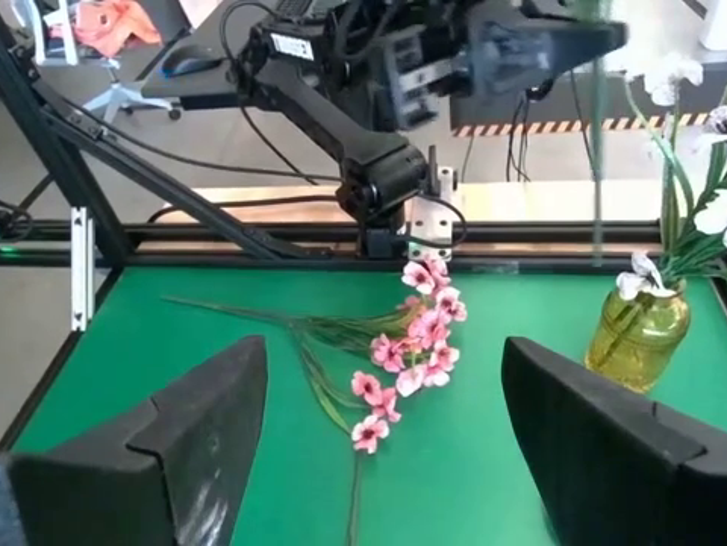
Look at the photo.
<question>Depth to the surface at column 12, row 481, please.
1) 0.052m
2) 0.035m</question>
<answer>2)</answer>
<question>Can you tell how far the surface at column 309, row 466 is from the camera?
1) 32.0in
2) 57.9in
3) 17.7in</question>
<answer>3)</answer>
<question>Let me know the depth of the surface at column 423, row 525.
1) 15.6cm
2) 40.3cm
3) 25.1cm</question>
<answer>2)</answer>
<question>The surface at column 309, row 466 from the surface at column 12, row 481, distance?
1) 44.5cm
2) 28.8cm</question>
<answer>1)</answer>
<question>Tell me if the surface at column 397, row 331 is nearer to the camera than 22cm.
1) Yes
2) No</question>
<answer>2)</answer>
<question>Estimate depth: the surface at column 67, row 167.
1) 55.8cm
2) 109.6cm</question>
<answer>1)</answer>
